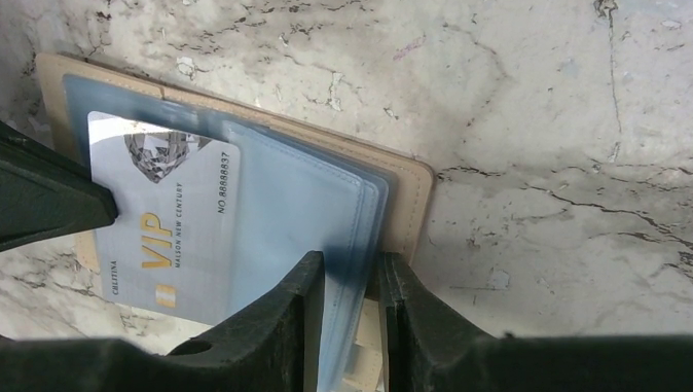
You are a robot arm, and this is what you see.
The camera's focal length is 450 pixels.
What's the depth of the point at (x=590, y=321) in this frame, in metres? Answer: That's 0.133 metres.
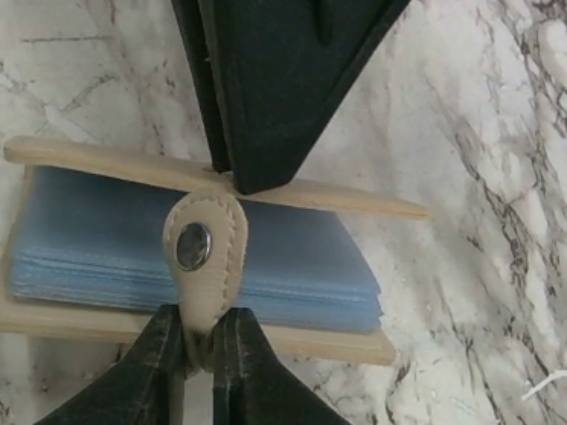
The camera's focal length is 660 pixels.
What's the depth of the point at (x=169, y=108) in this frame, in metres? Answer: That's 0.238 metres.
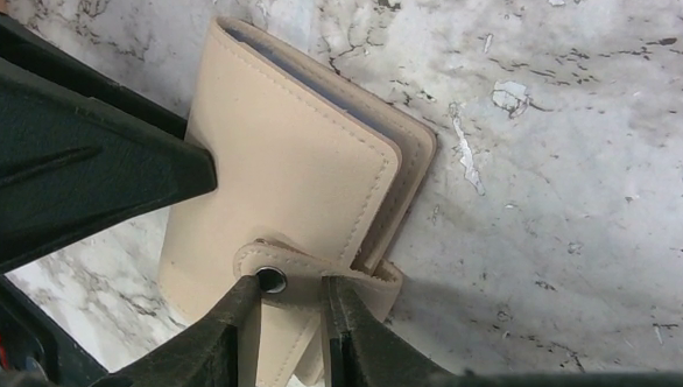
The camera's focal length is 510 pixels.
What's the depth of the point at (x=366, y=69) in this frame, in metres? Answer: That's 0.139 metres.
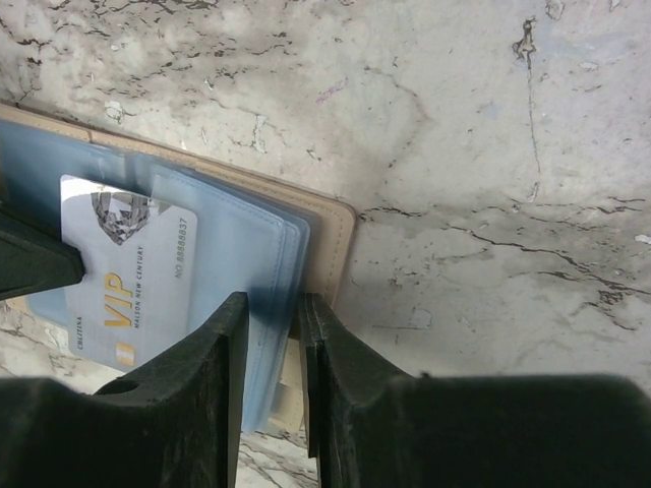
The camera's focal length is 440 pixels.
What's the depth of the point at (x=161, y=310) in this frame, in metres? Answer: That's 0.165 metres.
